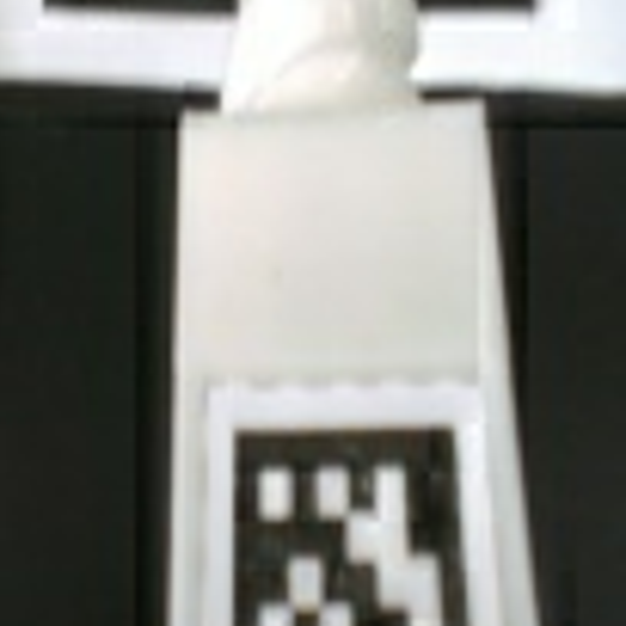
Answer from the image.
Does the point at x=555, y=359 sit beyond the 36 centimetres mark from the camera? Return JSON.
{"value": false}
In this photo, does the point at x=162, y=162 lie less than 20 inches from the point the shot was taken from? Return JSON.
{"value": true}
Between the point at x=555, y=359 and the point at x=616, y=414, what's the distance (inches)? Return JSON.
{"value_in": 0.5}
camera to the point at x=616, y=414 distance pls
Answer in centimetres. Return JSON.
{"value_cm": 17.9}
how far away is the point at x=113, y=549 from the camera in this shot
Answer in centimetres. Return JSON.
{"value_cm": 17.7}
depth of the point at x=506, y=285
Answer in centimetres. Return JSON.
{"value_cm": 18.9}
